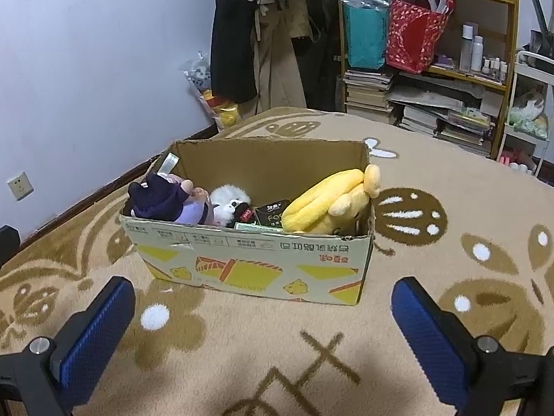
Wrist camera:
Left/right direction to push the purple-hatted doll at 165,202 to the cardboard box at 260,259: right.
Relative to the yellow plush at 327,199, the purple-hatted doll at 165,202 is on the left in the image.
